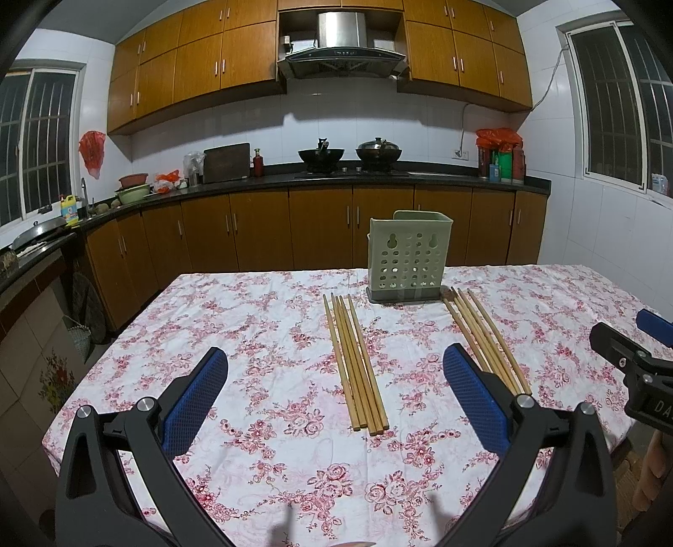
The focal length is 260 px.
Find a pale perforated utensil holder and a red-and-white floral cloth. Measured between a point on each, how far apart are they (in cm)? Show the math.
Pale perforated utensil holder: pixel (407, 245), depth ≈ 39.5 cm
Red-and-white floral cloth: pixel (276, 464), depth ≈ 17.9 cm
Difference in the image plane ≈ 26.8 cm
Depth difference = 39.5 - 17.9 = 21.6 cm
Total distance = sqrt(difference in the image plane^2 + depth difference^2) = sqrt(26.8^2 + 21.6^2) = 34.4 cm
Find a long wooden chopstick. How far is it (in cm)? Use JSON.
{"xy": [503, 344], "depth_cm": 30.6}
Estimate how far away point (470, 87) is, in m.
1.347
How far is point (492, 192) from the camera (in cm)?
147.8
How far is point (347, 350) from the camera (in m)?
0.326
